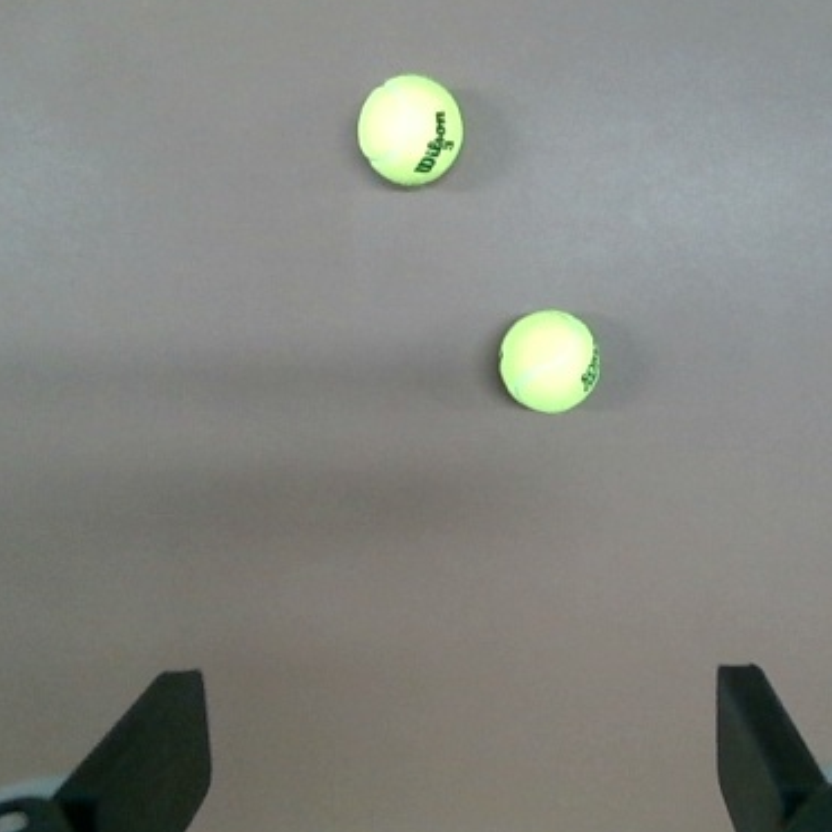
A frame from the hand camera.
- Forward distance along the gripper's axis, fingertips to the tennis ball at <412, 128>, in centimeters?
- 39.6 cm.
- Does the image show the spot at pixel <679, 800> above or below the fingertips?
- Below.
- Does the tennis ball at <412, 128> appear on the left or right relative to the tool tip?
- Left.
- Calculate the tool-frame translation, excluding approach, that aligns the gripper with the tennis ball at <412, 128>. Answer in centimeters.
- Left 5.2 cm, then up 16.4 cm.
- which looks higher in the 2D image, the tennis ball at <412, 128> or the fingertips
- The tennis ball at <412, 128>.
